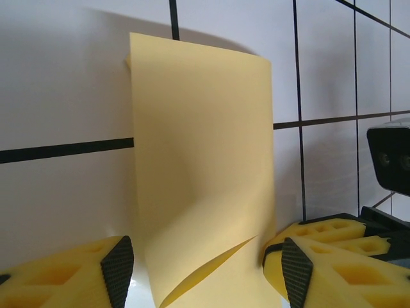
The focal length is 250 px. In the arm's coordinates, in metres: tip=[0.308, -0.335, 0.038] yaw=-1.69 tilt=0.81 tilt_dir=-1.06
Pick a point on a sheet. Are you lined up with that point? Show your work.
Sheet: pixel (198, 160)
Spot straight below the gripper: (171, 231)
Offset right in the picture ≈ 0.015 m
Offset up in the picture ≈ 0.032 m
Picture right, in the arm's axes = (cos(yaw), sin(yaw)) = (cos(-1.69), sin(-1.69)) = (-0.119, -0.993)
Picture up, in the arm's axes = (-sin(yaw), cos(yaw)) = (0.993, -0.119)
Move = offset right × picture right + offset up × picture up = 0.015 × (-0.119, -0.993) + 0.032 × (0.993, -0.119) = (0.030, -0.019) m
Target = tip + move = (0.308, -0.335) + (0.030, -0.019) = (0.338, -0.354) m
Length of the move = √(0.030² + (-0.019)²) = 0.036 m
Lined up (within 0.02 m)? 0.036 ≥ 0.02, so no
